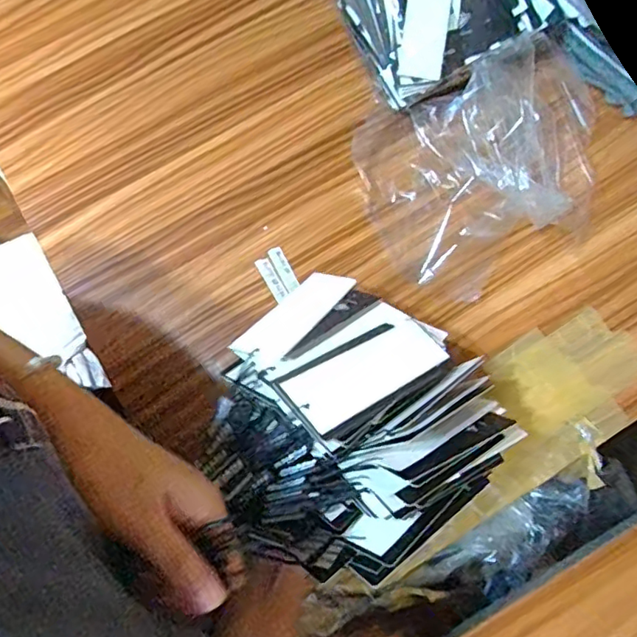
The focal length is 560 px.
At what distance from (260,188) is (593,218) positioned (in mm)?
311

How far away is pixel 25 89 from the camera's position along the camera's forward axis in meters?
0.571

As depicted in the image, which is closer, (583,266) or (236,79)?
(583,266)

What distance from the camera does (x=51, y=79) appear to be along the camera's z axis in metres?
0.573

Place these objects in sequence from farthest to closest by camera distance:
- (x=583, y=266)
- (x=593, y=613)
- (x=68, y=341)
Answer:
(x=68, y=341)
(x=583, y=266)
(x=593, y=613)

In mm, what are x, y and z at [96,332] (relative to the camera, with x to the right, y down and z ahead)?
(-199, 13, 505)

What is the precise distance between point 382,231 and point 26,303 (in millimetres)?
530

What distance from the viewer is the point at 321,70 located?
564 mm

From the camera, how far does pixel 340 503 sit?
14.05 inches

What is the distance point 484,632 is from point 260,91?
52.4cm

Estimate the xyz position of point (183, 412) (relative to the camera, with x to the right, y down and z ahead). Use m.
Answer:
(-0.119, 0.083, 0.495)

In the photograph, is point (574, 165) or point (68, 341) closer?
point (574, 165)

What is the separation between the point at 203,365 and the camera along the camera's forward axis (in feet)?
1.636

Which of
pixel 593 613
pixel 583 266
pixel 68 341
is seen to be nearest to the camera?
pixel 593 613

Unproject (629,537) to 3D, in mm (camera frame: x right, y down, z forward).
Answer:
(253, 178, 456)

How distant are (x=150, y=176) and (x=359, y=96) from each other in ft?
0.719

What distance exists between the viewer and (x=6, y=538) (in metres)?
0.186

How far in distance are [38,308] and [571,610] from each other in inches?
28.22

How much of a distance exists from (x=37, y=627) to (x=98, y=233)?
1.340 feet

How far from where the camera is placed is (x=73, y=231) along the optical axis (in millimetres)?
531

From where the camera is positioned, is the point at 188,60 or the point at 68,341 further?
the point at 68,341

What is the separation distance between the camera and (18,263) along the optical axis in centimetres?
79.4

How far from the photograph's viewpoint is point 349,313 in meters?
0.406
